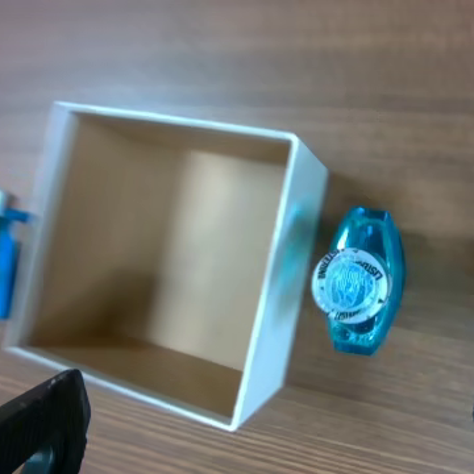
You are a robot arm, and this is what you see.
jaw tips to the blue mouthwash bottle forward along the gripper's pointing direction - 0.082 m
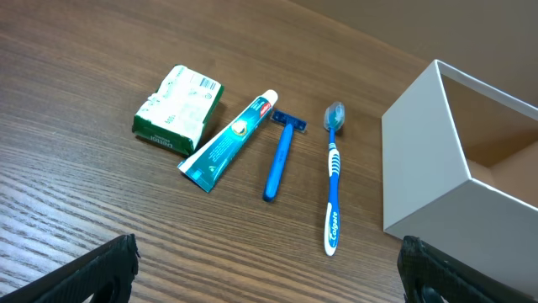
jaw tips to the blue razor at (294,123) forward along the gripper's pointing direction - 0.225 m
